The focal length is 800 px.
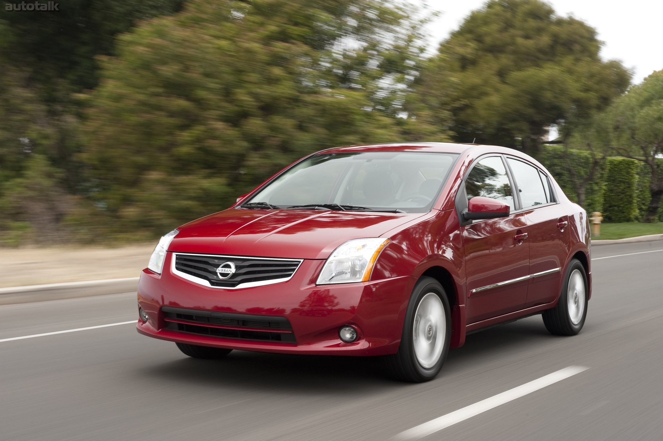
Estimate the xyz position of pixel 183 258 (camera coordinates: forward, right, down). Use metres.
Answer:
(5.18, -0.96, 0.25)

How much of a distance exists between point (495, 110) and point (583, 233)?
16948 millimetres

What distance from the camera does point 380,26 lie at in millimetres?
16688

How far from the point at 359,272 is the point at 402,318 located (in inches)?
17.1

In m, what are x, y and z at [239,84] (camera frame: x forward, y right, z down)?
(14.20, -1.63, -2.42)

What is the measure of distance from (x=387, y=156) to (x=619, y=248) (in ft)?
51.9

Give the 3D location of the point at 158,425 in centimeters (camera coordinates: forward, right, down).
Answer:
(427, -92, 110)

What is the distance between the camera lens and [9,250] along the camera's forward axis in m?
12.7

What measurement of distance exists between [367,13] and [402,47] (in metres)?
1.03

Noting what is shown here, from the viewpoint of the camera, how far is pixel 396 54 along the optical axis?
54.7 ft

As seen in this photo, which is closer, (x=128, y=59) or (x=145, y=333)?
(x=145, y=333)

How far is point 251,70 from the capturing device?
46.8ft

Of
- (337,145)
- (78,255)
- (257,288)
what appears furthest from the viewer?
(337,145)

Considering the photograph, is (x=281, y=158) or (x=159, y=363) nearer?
(x=159, y=363)

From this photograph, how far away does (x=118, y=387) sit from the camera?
17.0 feet

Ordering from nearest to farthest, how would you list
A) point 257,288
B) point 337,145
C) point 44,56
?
point 257,288
point 337,145
point 44,56

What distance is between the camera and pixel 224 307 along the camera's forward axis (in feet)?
15.9

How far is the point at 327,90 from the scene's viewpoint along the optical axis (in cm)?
1489

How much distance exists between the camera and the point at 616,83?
84.0 ft

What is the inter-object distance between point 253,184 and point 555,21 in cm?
1520

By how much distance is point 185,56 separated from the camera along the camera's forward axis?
14078 millimetres

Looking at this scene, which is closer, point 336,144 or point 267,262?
point 267,262

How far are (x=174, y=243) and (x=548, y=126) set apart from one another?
22018 millimetres
